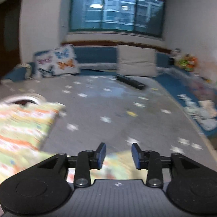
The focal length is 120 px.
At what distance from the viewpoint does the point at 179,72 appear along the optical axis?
152.6 centimetres

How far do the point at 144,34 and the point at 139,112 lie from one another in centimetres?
263.5

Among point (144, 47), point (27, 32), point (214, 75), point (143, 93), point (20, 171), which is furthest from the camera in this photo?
point (144, 47)

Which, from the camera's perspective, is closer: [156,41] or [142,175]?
[142,175]

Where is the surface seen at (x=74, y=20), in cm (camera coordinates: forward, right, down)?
(207.7, -75.2, -187.1)

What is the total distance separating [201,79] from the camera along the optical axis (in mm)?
1052

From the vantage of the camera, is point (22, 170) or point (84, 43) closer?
point (22, 170)

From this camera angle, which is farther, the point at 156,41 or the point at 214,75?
the point at 156,41

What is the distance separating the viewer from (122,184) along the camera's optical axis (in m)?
0.053

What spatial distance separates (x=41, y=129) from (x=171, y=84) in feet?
5.102

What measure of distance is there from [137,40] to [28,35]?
2095 mm

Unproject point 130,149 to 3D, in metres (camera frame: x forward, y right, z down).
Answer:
(0.235, 0.043, 0.081)

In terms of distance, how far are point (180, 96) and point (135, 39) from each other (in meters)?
1.677

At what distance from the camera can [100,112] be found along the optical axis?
1.117 feet

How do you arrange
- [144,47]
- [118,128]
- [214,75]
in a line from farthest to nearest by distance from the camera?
[144,47], [214,75], [118,128]

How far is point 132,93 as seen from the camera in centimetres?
45.0

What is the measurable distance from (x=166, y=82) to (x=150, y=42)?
127.8 centimetres

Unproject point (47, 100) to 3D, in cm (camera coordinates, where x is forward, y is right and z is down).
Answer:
(38.8, -20.7, -2.9)

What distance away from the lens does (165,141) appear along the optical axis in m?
0.252

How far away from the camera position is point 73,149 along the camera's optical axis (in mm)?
230

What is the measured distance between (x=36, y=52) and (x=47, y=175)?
2295 mm

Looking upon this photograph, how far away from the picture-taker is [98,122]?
304 mm

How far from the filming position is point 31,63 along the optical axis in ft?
5.111
